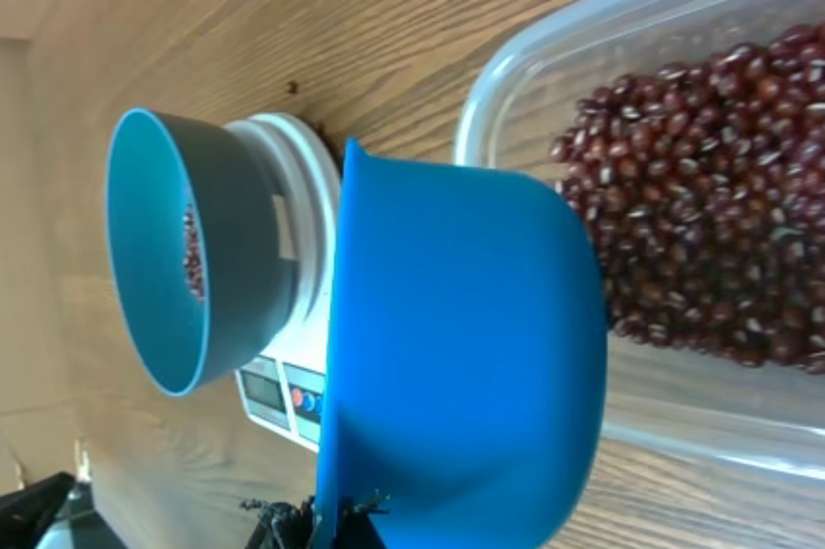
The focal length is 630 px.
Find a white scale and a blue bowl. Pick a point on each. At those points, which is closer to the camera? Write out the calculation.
White scale: at (280, 381), depth ≈ 43.5 cm
Blue bowl: at (185, 165), depth ≈ 30.1 cm
Compare the depths: 30.1 < 43.5
Answer: blue bowl
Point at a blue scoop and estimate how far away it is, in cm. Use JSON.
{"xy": [464, 390], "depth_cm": 10.4}
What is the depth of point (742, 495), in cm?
21.4
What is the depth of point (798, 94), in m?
0.16
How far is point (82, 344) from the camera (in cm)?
101.0
